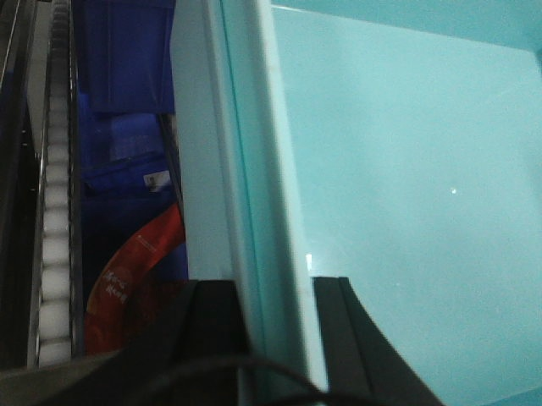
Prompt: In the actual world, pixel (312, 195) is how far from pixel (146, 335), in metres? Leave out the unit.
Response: 0.15

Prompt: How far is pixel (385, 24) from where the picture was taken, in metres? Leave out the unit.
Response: 0.26

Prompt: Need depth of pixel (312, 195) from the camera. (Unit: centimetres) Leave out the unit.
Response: 22

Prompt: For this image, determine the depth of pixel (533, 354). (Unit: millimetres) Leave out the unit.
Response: 252

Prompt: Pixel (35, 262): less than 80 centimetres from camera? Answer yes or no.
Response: Yes

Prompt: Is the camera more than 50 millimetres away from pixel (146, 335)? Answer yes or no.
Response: Yes

